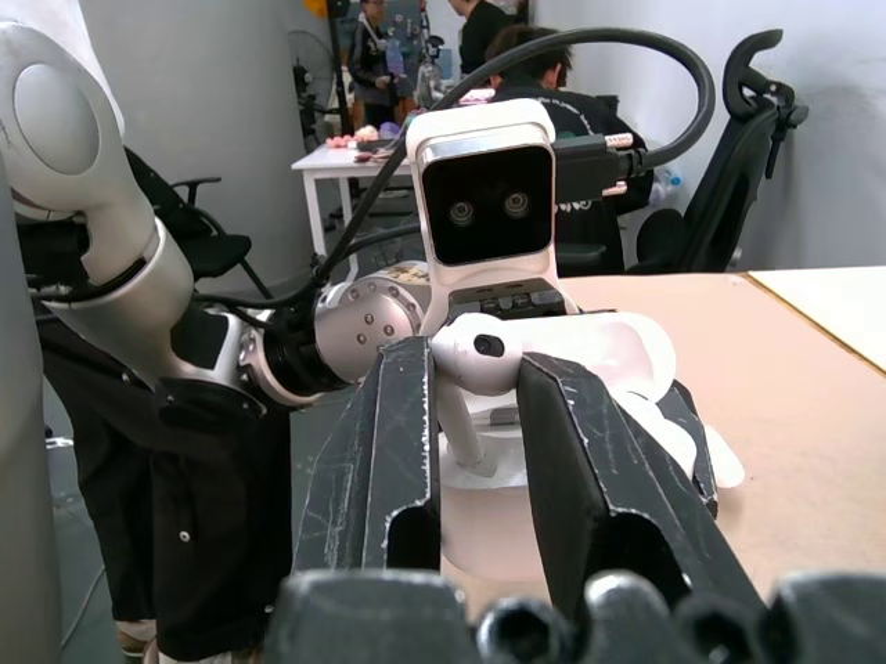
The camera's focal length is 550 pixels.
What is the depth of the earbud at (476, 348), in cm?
10.4
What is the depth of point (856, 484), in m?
0.346
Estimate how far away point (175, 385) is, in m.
0.307
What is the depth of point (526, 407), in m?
0.093
